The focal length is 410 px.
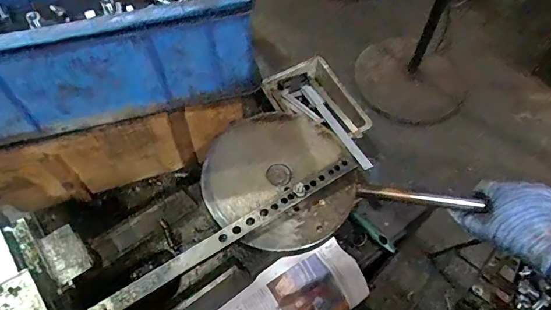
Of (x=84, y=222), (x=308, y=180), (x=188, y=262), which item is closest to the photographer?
(x=188, y=262)

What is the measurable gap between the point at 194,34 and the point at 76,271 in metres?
0.285

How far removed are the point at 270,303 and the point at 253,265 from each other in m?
0.085

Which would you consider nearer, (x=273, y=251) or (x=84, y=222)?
(x=273, y=251)

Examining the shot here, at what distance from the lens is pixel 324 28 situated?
6.113 ft

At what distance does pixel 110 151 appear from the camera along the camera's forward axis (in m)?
0.564

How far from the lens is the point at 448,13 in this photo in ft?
4.192

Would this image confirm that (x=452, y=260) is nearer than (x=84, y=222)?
No

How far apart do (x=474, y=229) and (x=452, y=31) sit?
99.5 cm

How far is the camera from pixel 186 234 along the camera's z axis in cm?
50.7

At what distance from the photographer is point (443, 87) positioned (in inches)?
60.52

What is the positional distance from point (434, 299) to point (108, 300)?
1098 mm

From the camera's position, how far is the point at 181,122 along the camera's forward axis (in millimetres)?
554

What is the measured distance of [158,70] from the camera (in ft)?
1.513

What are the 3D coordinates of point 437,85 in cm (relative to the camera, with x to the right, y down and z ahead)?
(62.6, -26.7, 156.9)

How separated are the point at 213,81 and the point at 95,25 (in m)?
0.148

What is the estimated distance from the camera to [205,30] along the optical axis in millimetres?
434

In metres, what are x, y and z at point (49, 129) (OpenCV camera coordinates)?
(-0.269, -0.030, 0.484)

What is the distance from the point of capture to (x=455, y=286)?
1.228 metres

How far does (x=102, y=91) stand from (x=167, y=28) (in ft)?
0.370

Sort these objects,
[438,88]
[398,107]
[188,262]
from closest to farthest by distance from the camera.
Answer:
[188,262]
[438,88]
[398,107]

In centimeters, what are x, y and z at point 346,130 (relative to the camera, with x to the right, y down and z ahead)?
(11.5, -4.0, 66.0)

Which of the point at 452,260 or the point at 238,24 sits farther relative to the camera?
the point at 452,260
